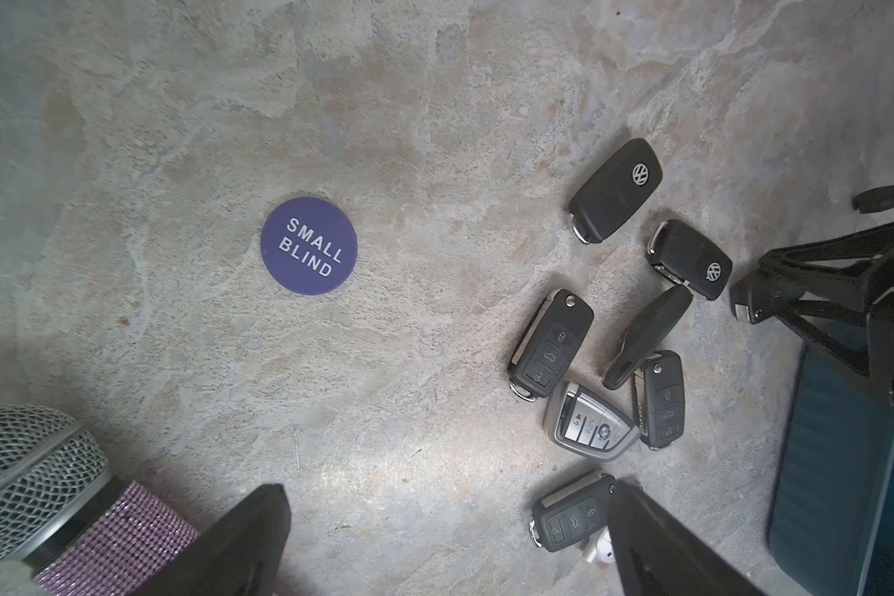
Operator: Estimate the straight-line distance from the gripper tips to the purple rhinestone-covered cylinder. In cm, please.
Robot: around 15.0 centimeters
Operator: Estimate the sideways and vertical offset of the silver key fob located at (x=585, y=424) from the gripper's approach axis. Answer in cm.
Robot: 8.9 centimeters right and 8.5 centimeters down
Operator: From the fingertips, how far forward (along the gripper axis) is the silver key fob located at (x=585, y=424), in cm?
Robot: around 10.7 centimeters
